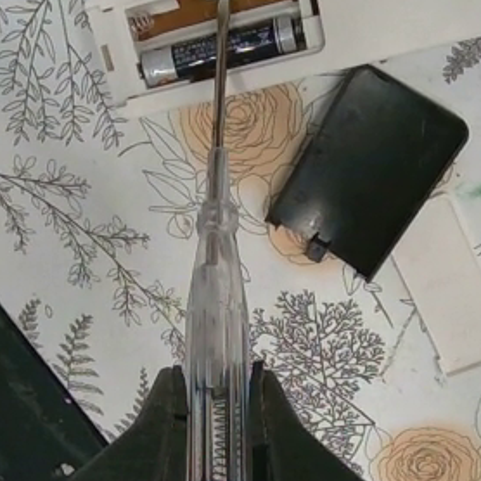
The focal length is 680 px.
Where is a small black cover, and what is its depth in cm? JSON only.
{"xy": [386, 142], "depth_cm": 19.5}
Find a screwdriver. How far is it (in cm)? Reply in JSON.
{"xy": [217, 331], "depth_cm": 14.0}
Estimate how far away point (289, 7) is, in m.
0.174
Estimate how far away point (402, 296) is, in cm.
22.5
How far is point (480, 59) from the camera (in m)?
0.189
